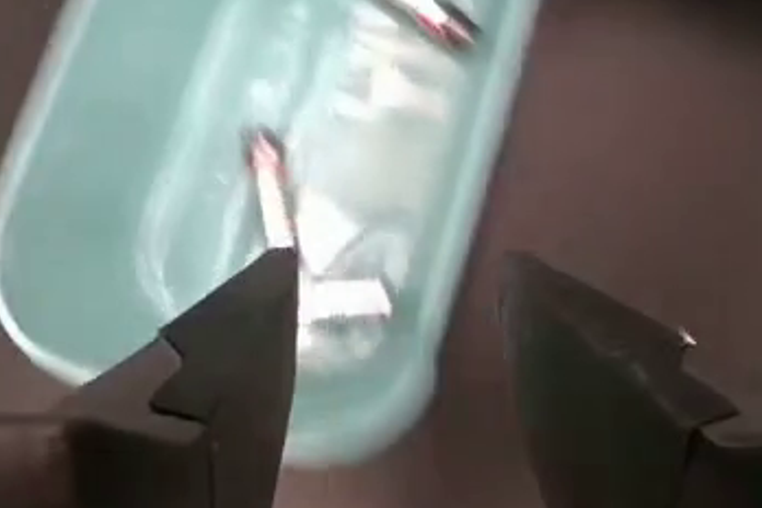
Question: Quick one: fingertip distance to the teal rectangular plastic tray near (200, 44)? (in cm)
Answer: 13 centimeters away.

